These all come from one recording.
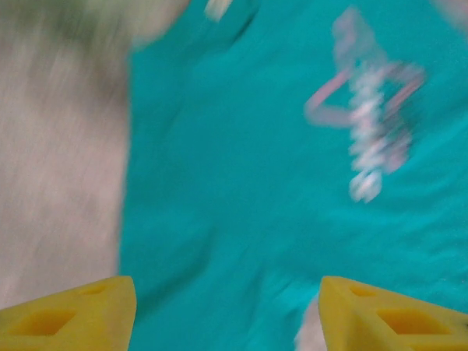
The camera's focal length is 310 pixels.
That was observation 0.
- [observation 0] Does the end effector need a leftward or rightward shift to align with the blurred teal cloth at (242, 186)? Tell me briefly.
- Right, judging by the image.
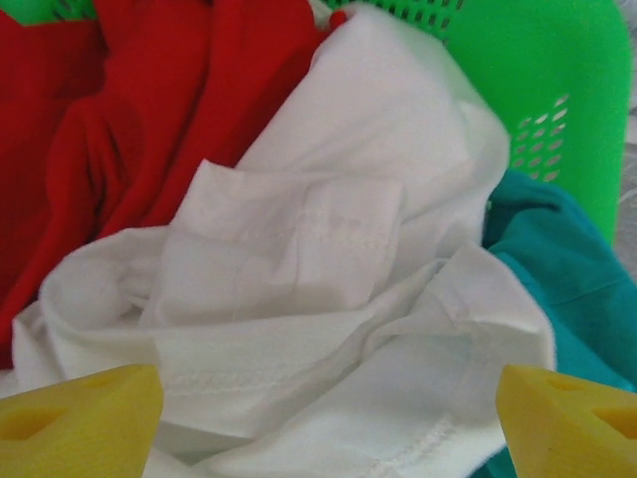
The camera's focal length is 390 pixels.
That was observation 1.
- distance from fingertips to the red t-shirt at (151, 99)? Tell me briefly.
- 10.5 cm, roughly.
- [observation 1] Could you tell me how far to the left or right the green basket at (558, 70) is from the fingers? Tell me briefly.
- Roughly 10.0 cm to the right.
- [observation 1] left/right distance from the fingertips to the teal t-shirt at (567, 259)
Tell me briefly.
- I'd say 8.4 cm to the right.
